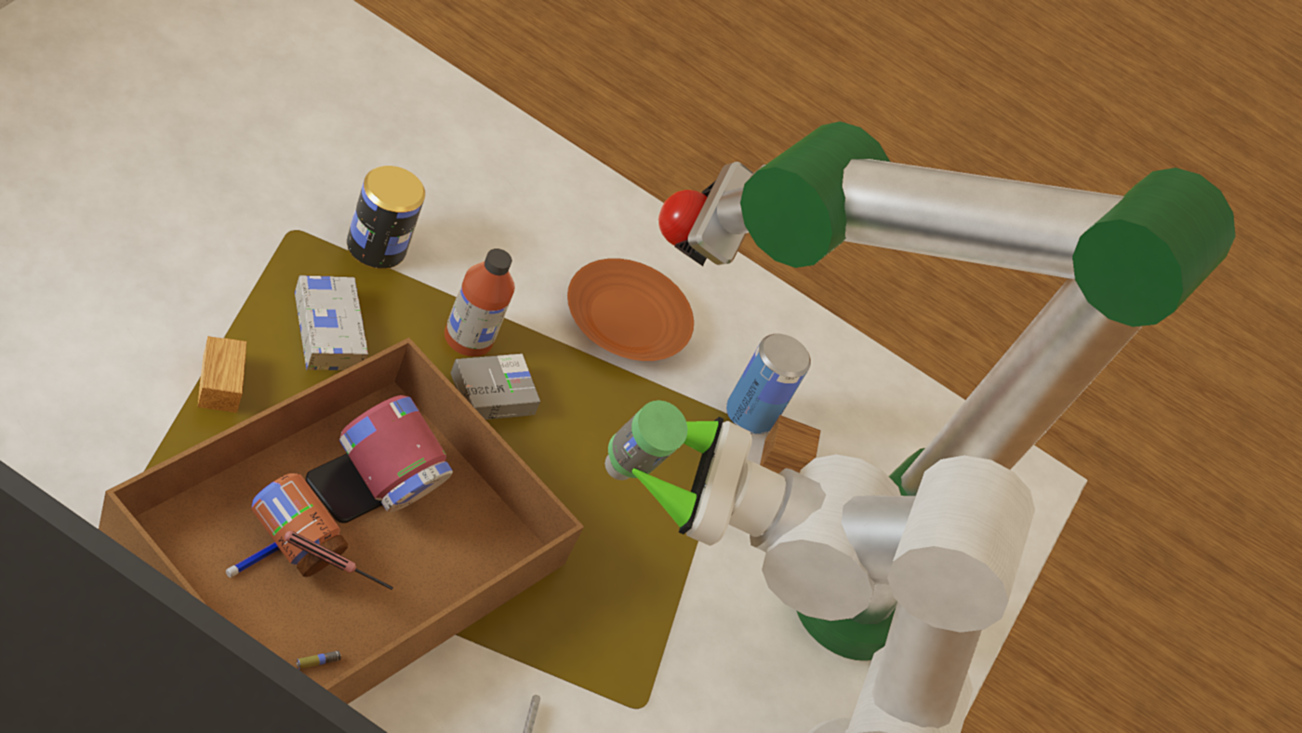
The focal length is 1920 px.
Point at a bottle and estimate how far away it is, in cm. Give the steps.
Pixel: (646, 440)
Edge pixels: (626, 423), (662, 460)
Span in pixels = √((662 − 626)² + (460 − 423)²) = 52 px
Real span ≈ 4.8 cm
Depth = focal length × real span / span in pixels = 1920 × 4.8 / 52 = 177.2 cm
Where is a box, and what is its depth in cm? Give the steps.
Pixel: (497, 385)
Edge pixels: (458, 390), (533, 383)
Span in pixels = √((533 − 458)² + (390 − 383)²) = 75 px
Real span ≈ 9.0 cm
Depth = focal length × real span / span in pixels = 1920 × 9.0 / 75 = 230.4 cm
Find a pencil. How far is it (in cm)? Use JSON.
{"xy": [252, 560], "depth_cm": 198.5}
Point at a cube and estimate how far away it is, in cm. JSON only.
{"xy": [790, 446], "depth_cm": 227.0}
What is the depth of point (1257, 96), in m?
4.555
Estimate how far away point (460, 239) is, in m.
2.385
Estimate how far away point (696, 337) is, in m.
2.408
